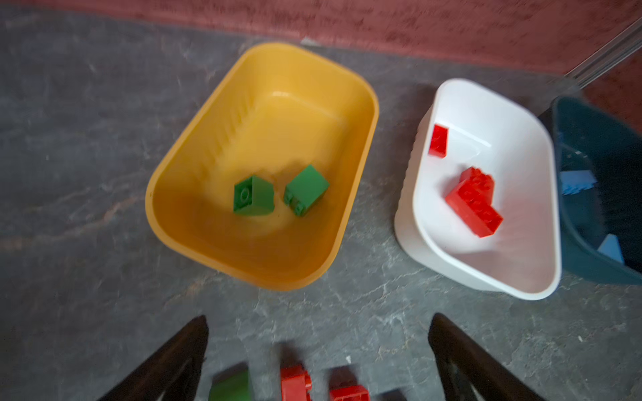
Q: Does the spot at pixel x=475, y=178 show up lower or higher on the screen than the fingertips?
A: higher
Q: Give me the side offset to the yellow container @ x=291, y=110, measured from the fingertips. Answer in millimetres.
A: 34 mm left
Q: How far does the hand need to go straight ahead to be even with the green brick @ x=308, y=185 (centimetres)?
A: roughly 16.0 cm
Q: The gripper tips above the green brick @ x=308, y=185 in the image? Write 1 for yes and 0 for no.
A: 0
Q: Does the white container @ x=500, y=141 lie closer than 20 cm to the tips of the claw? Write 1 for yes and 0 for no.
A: 0
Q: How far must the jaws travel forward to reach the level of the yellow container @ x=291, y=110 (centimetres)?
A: roughly 26.8 cm
